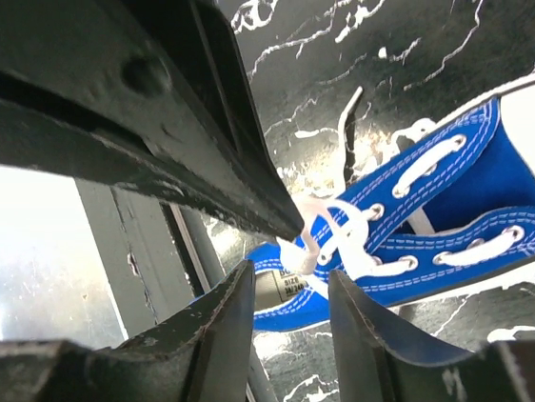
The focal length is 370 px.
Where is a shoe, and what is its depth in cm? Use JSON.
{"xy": [482, 208], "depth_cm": 17.3}
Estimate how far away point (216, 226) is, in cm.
32.4
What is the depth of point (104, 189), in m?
0.405
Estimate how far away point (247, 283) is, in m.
0.137
